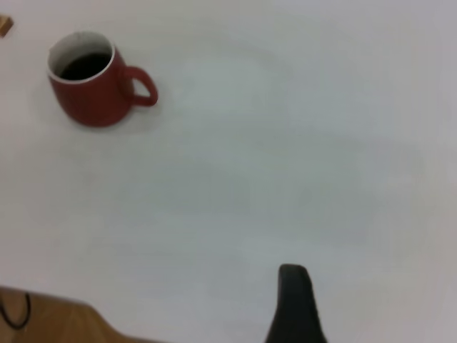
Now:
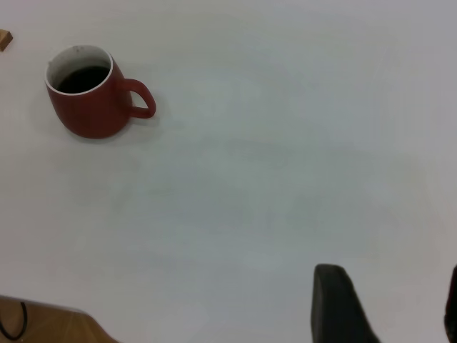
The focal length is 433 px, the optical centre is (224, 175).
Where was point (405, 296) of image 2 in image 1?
[409, 288]
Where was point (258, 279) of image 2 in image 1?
[261, 269]
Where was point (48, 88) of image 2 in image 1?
[49, 76]
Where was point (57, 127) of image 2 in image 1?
[59, 115]
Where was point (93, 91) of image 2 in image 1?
[94, 78]
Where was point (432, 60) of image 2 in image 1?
[441, 47]
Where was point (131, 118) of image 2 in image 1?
[133, 106]
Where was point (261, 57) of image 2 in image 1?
[266, 44]
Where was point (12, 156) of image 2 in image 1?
[13, 144]
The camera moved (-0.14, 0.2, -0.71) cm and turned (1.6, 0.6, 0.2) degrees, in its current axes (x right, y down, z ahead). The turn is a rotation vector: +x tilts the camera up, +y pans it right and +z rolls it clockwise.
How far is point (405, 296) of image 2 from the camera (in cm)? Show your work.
Match in image 1: (409, 288)
Lens distortion: small
Without the rotation = (409, 288) rotated by (-1.6, -0.6, -0.2) degrees = (405, 300)
Disparity in y = 300 - 296 = 4 px, too small to triangulate
Estimated depth ~ 47.7 cm
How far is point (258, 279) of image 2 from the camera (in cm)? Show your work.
Match in image 1: (261, 269)
Lens distortion: small
Without the rotation = (261, 269) rotated by (-1.6, -0.6, -0.2) degrees = (257, 282)
Disparity in y = 282 - 279 = 3 px, too small to triangulate
Estimated depth ~ 48.7 cm
